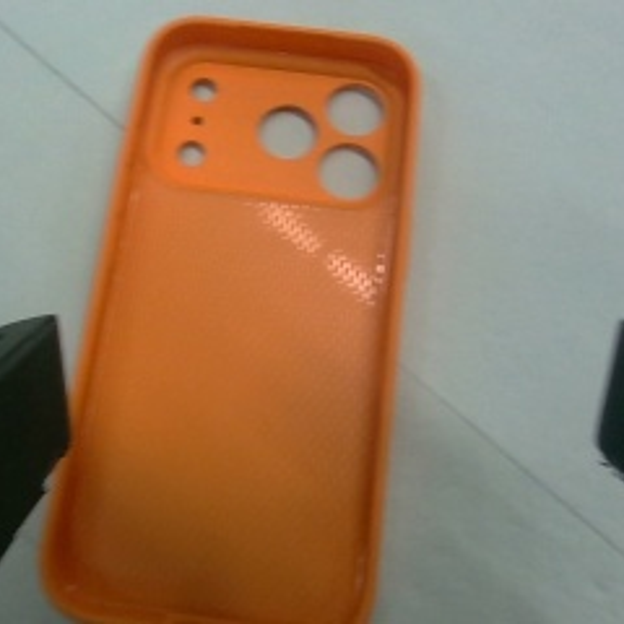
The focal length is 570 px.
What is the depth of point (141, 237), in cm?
15.3
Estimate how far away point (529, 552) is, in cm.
13.6
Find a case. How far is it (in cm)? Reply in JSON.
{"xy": [250, 339], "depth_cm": 14.7}
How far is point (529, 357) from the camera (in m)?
0.147
